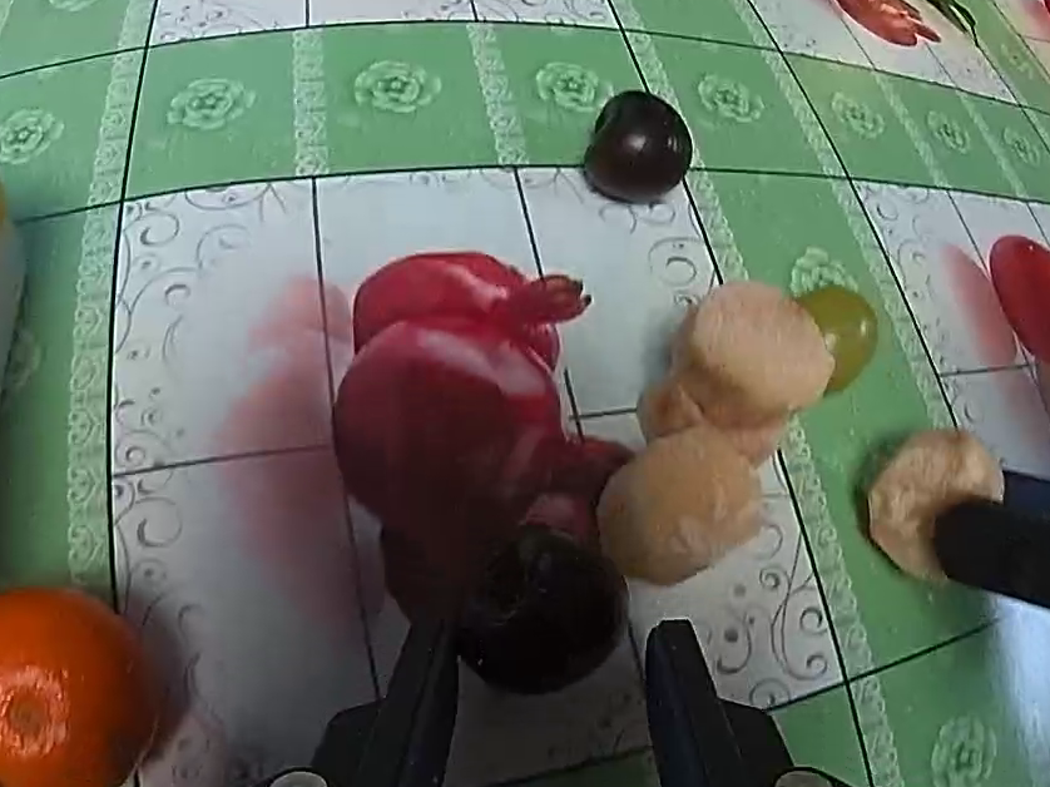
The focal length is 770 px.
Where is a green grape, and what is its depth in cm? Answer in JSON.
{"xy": [847, 321], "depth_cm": 16.7}
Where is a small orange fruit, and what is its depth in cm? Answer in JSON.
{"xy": [54, 699], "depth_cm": 9.1}
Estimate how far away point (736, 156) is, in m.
0.206
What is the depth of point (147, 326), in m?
0.144
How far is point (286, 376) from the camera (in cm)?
14.8
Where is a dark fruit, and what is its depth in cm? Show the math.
Pixel: (548, 604)
Edge pixels: (502, 688), (585, 547)
Size in pixels = √((585 − 502)² + (688 − 547)²) = 164 px
Physical size ≈ 2.6 cm
Depth = focal length × physical size / size in pixels = 770 × 2.6 / 164 = 12.2 cm
